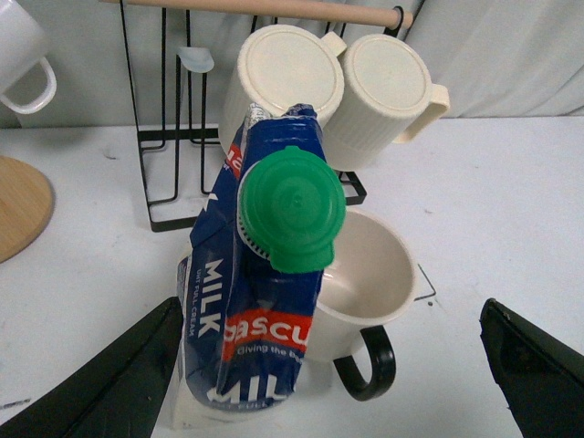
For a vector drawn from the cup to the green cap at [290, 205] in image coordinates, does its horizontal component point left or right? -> right
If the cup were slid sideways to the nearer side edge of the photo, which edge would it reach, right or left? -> left
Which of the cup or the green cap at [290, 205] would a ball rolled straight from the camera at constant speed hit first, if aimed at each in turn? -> the green cap
